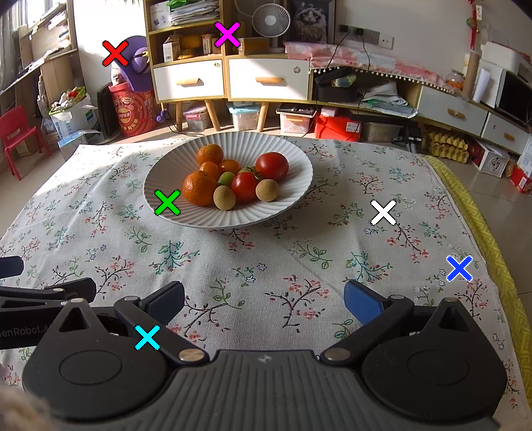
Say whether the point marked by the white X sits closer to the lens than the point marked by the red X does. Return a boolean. true
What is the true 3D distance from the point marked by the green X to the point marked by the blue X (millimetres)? 339
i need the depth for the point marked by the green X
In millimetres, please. 262
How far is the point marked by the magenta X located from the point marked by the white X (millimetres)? 1039
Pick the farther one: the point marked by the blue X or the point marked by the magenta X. point marked by the magenta X
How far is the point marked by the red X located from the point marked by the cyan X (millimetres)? 1378
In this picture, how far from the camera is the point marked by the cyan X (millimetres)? 61
